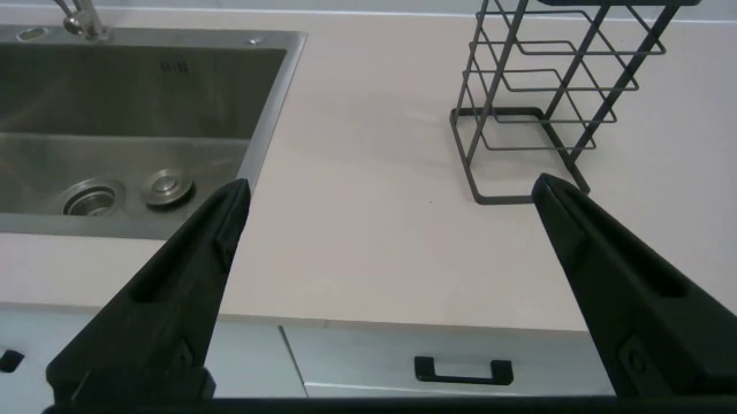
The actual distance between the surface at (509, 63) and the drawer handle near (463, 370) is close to 41.3 centimetres.
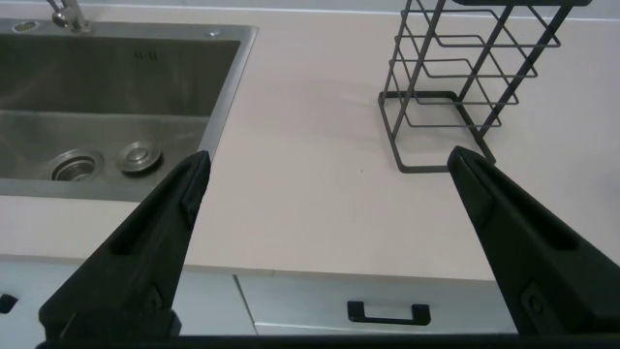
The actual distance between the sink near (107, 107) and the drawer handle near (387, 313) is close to 66.8 centimetres.
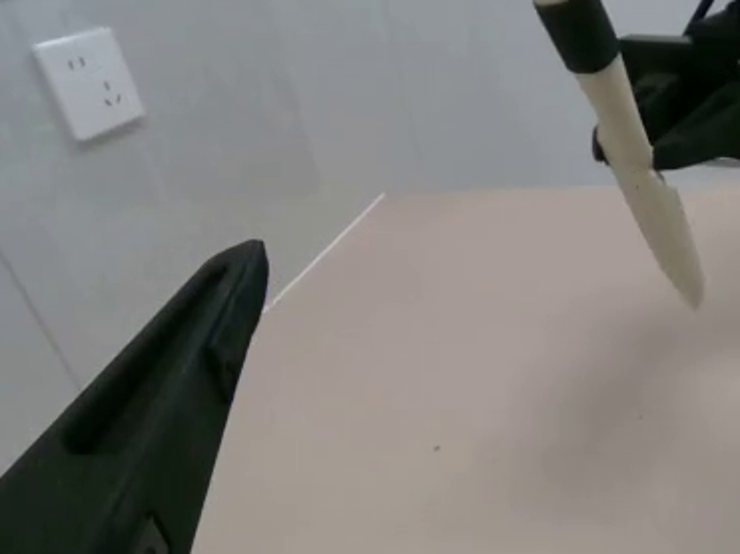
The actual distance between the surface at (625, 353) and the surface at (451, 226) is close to 46.3 centimetres.
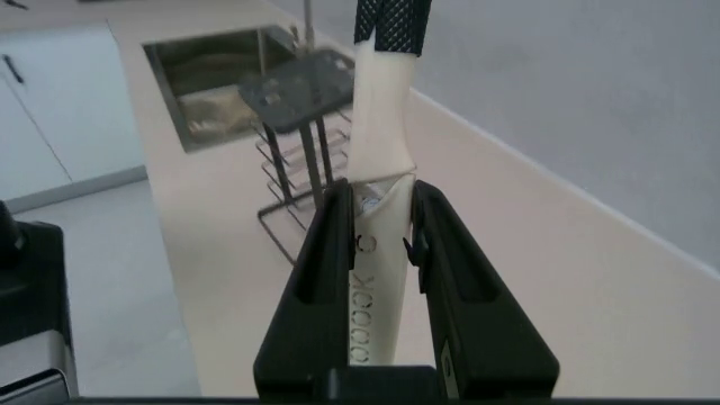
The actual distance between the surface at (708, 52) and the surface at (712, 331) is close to 28.8 centimetres.
